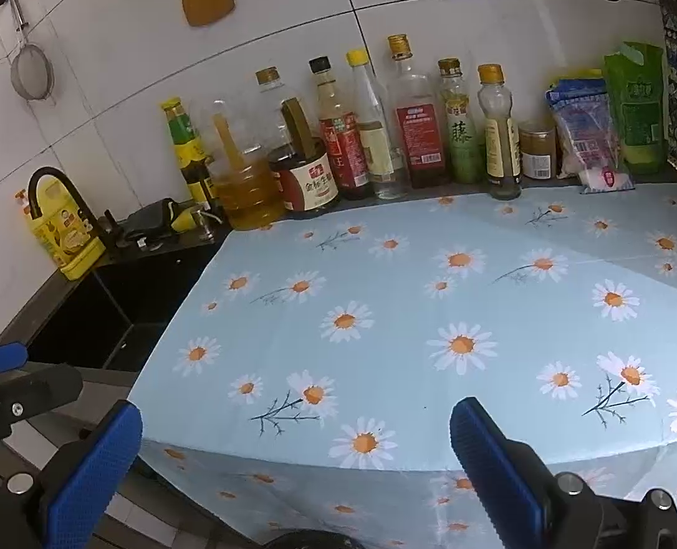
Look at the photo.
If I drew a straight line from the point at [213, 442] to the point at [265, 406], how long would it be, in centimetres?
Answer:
I get 6.3 cm.
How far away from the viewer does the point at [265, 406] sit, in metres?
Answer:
0.355 m from the camera.
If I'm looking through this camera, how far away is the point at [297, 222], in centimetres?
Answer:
Close to 64.8 cm.
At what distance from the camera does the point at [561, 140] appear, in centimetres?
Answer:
It's 52.3 cm away.
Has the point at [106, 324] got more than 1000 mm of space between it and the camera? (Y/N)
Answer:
N
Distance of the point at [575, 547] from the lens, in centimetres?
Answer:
5.0 cm, roughly.
